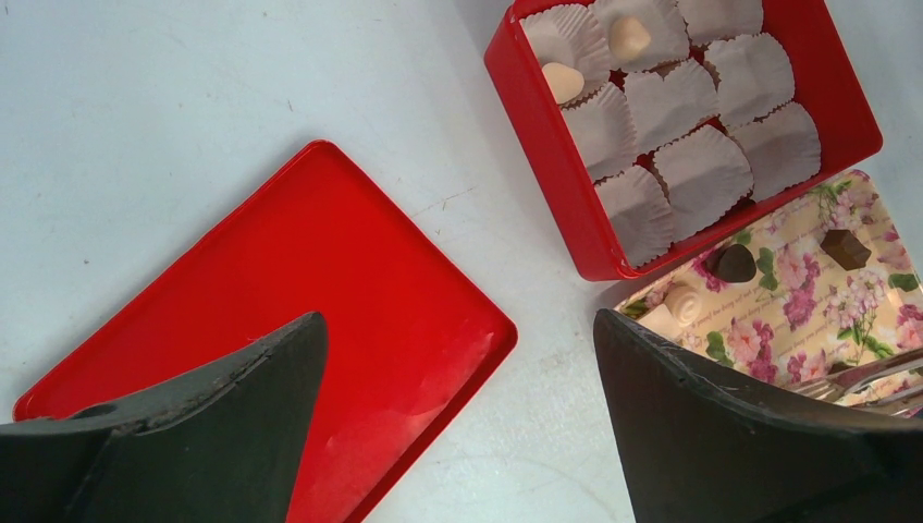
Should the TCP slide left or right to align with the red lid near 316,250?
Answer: Left
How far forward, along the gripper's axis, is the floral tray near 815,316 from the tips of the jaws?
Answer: 0.136 meters
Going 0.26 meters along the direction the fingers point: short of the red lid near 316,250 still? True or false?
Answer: False
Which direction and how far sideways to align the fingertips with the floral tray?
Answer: Right 0.307 meters
